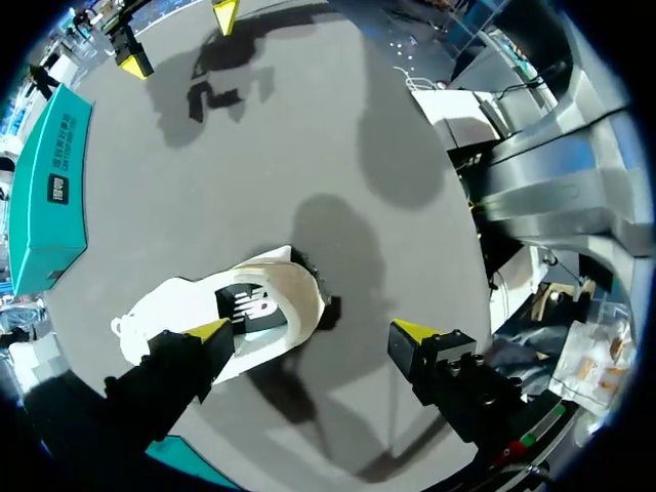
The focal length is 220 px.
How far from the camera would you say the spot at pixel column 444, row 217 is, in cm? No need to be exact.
27
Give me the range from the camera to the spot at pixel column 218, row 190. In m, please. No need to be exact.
0.24
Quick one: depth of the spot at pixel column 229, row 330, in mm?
99
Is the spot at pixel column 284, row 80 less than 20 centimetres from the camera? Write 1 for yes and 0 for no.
0
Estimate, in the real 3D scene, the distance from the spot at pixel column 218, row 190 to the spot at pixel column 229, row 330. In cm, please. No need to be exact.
20
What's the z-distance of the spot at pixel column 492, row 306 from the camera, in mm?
508
